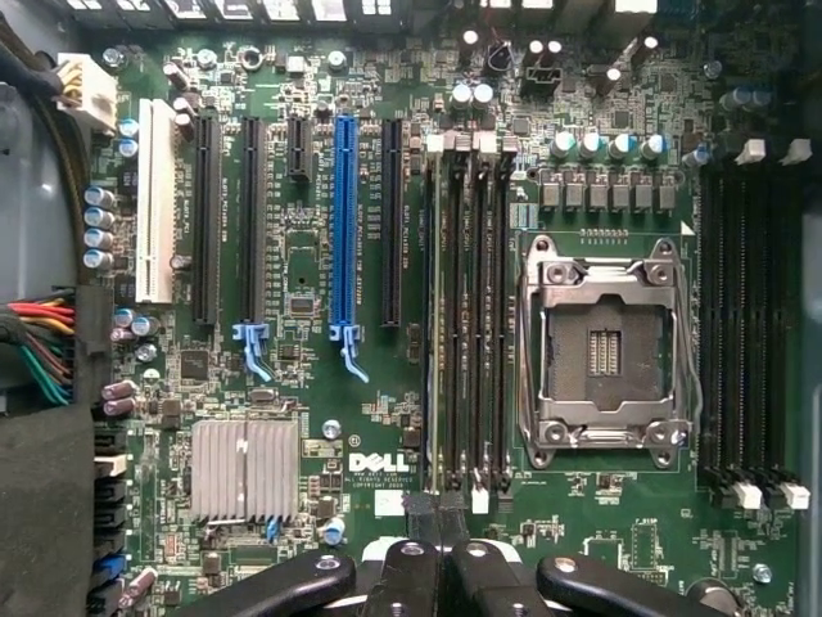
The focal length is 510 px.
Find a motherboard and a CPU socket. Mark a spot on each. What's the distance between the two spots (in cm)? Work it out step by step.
Motherboard: at (475, 264), depth ≈ 22.6 cm
CPU socket: at (604, 341), depth ≈ 22.6 cm
Gap in the image plane ≈ 6.7 cm
Depth gap = 22.6 − 22.6 = 0.0 cm
Distance = √(gap in the image plane² + depth gap²) = √(6.7² + 0.0²) = 6.7 cm
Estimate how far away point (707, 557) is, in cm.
22.8
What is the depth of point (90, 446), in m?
0.198
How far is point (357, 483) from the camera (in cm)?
22.6
